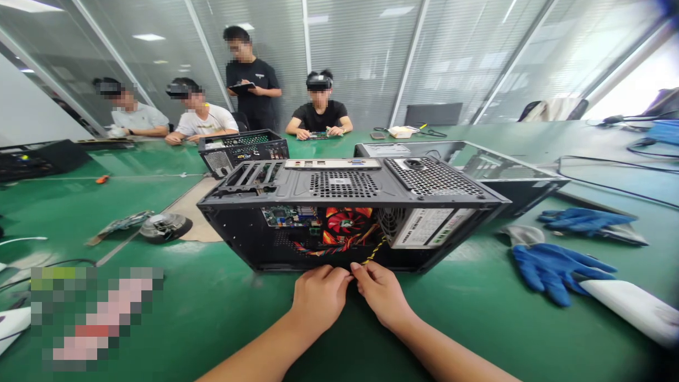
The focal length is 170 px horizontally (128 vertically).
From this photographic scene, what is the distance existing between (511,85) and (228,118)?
14.679ft

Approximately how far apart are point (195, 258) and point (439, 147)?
95.2 centimetres

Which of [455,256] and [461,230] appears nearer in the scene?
[461,230]

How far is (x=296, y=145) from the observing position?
1150 millimetres

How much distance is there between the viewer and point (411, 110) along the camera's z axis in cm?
163.7

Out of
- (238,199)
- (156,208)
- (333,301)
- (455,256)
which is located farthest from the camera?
(156,208)

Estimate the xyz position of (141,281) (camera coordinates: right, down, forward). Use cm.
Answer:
(-40.1, 24.3, 27.6)

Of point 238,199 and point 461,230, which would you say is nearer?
point 238,199

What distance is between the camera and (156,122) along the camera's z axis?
5.027ft

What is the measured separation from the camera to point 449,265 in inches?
16.40

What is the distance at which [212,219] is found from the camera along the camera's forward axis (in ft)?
0.677

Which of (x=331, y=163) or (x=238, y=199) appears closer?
(x=238, y=199)

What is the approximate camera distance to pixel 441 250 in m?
0.300

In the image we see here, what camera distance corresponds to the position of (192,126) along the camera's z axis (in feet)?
4.632

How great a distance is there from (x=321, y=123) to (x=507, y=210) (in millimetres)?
1448

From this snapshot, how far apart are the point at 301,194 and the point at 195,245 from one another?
424mm

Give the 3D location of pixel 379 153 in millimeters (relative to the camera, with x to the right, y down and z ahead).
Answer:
(129, -170, 639)

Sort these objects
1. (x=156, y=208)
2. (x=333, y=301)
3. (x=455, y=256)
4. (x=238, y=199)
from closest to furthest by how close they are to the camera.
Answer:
(x=238, y=199) → (x=333, y=301) → (x=455, y=256) → (x=156, y=208)

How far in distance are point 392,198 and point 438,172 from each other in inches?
4.69

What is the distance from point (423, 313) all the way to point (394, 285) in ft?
0.396

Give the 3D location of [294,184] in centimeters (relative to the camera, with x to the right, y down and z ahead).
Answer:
(-6.2, -1.2, 22.8)

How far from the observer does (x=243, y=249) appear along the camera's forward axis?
0.976 ft

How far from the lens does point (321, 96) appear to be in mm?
1323
